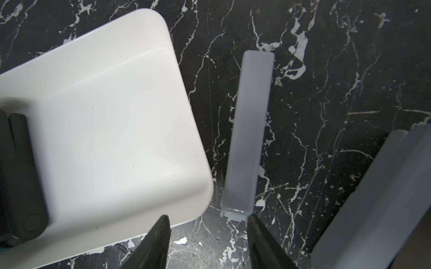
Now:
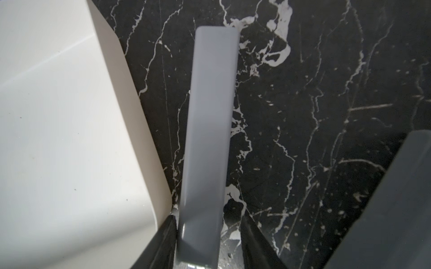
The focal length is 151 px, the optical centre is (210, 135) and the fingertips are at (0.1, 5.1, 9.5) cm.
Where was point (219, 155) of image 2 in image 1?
[258, 136]
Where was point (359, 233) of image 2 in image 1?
[353, 201]
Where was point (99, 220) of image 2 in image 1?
[153, 189]
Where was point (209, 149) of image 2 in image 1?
[251, 132]
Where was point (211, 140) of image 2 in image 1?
[252, 127]
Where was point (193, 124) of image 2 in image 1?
[240, 114]
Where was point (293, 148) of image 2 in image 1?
[306, 139]
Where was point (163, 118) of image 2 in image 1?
[207, 113]
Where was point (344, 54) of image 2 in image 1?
[344, 74]
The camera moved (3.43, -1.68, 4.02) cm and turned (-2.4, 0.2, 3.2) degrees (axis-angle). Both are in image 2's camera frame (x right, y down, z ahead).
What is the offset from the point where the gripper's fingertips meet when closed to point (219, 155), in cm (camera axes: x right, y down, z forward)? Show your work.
Same point in image 1: (258, 136)
Lens distortion: small
Without the rotation = (258, 136) rotated by (2.4, -0.2, -3.2) degrees = (257, 127)
Shift in x = 257 − 219 = 38 px
Pixels from centre = 257 − 210 = 47 px
Depth = (focal length × move right − pixels from centre × move ahead) / shift = (151 × 3.43 − 47 × 4.02) / 38 = (517.93 − 188.94) / 38 = 328.99 / 38 = 8.7 cm
Right of the camera = (x − centre x) × depth / focal length = (219 − 210) × 8.7 / 151 = 0.5 cm
Down from the camera = (y − centre y) × depth / focal length = (155 − 135) × 8.7 / 151 = 1.2 cm
From the fingertips = (right, down, depth) − fingertips = (0.5, 1.2, 8.7) − (0.1, 5.1, 9.5) = (0.4, -3.9, -0.8) cm
Between the fingers? no
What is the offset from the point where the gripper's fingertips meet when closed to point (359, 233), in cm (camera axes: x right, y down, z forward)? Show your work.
Same point in image 1: (353, 201)
Lens distortion: small
Without the rotation = (353, 201) rotated by (2.4, -0.2, -3.2) degrees = (353, 186)
Shift in y = 186 − 233 = -47 px
Pixels from centre = 186 − 135 = 51 px
Depth = (focal length × move down − pixels from centre × move ahead) / shift = (151 × (-1.68) − 51 × 4.02) / (-47) = (-253.68 − 205.02) / (-47) = -458.7 / (-47) = 9.8 cm
Right of the camera ≈ 9.7 cm
Down from the camera ≈ 5.9 cm
From the fingertips = (right, down, depth) − fingertips = (9.7, 5.9, 9.8) − (0.1, 5.1, 9.5) = (9.6, 0.8, 0.3) cm
Between the fingers? no
